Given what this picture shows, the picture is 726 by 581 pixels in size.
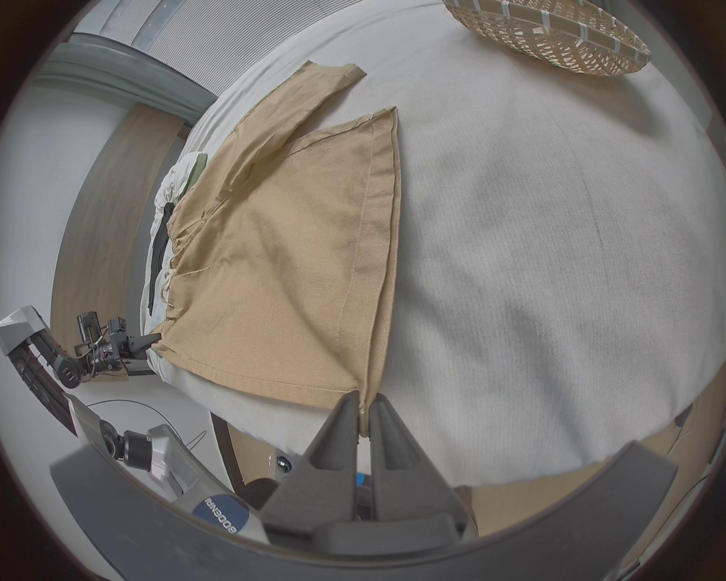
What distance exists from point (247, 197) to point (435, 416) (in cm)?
29.7

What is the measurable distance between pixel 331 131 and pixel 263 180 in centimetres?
10.3

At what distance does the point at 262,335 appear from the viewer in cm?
16.9

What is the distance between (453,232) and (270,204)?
18.0cm

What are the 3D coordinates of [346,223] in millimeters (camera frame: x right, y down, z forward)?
(-12, -51, 141)

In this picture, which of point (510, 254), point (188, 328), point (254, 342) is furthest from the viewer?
point (188, 328)

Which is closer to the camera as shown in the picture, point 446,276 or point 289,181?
point 446,276

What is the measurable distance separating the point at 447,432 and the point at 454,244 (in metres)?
0.120

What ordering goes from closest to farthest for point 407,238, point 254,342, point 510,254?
point 510,254 → point 407,238 → point 254,342

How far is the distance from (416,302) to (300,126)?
0.255m

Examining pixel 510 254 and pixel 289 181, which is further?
pixel 289 181

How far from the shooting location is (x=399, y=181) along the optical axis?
4.90 inches

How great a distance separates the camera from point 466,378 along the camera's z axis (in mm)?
102

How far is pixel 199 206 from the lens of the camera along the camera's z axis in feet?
0.890

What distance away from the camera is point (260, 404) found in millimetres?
180

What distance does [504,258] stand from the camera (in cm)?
9.7

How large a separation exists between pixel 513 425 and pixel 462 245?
117 mm

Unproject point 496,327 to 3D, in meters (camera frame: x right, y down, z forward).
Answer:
(0.076, 0.020, 0.097)

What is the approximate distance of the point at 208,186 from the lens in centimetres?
26.7

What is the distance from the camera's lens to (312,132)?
0.177 m

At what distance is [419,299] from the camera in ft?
0.392

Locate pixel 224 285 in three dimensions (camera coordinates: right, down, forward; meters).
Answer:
(-0.174, -0.008, 0.215)

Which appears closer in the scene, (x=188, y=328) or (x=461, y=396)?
(x=461, y=396)
